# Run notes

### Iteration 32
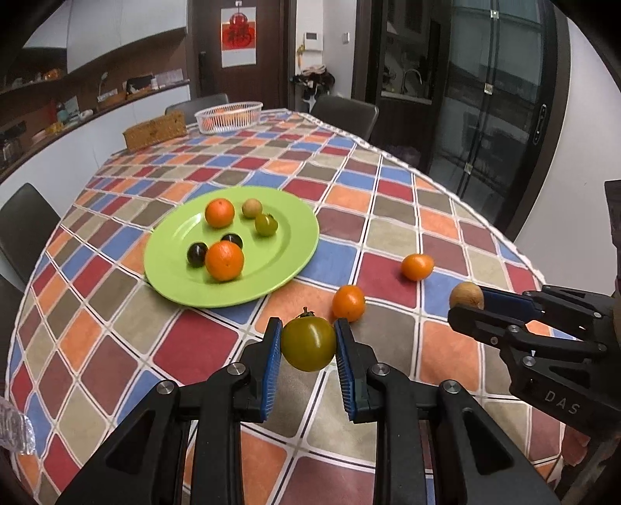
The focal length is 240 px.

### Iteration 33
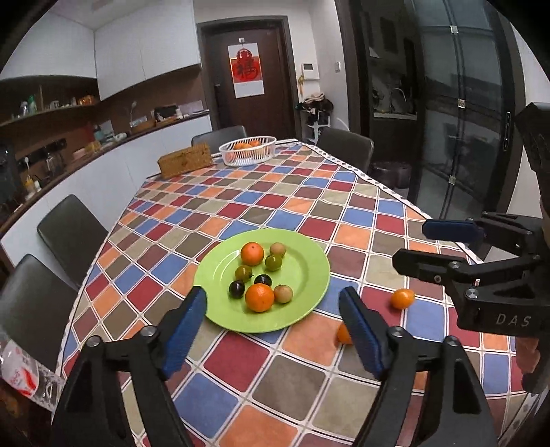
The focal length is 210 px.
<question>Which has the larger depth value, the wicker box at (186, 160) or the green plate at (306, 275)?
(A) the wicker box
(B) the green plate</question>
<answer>A</answer>
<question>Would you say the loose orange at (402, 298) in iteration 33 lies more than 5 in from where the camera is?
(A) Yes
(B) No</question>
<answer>A</answer>
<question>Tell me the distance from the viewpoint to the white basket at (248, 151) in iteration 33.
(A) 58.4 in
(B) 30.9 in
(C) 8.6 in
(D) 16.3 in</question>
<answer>B</answer>
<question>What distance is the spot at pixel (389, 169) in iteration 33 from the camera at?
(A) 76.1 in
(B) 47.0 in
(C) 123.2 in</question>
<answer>A</answer>
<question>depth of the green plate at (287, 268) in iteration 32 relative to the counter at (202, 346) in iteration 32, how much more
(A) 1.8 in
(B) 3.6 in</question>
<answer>A</answer>
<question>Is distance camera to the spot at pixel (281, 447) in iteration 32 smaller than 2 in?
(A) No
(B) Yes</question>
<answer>A</answer>
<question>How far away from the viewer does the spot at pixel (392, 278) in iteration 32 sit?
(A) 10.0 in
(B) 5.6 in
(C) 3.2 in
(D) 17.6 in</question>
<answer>A</answer>
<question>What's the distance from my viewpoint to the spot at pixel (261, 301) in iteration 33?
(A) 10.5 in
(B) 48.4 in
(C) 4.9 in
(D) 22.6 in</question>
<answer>A</answer>
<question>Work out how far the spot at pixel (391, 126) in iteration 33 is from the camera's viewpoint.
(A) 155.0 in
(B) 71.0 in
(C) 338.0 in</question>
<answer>B</answer>
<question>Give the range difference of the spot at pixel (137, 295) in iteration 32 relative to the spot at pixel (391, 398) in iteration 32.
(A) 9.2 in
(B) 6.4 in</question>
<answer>B</answer>
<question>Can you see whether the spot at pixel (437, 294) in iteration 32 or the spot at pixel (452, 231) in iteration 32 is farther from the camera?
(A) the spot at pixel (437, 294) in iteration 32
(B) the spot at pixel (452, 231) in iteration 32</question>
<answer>B</answer>
